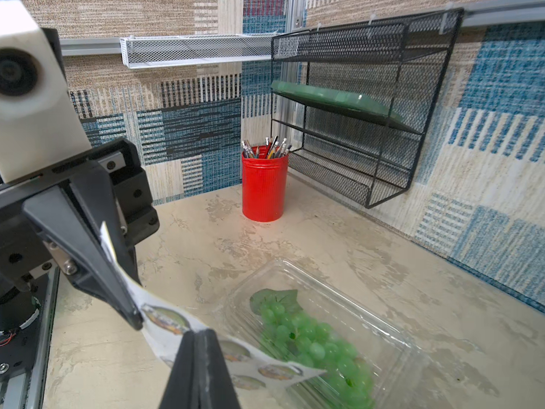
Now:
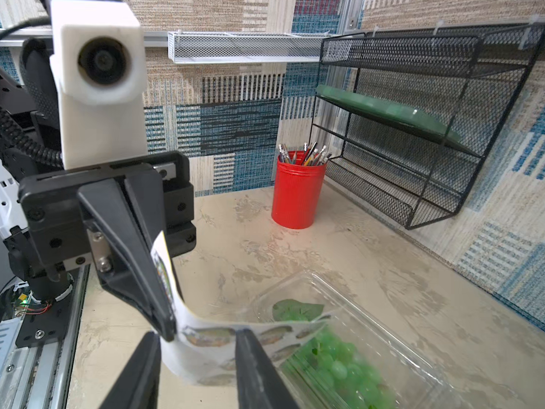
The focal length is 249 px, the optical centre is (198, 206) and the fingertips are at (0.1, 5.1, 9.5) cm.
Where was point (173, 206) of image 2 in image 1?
[129, 194]
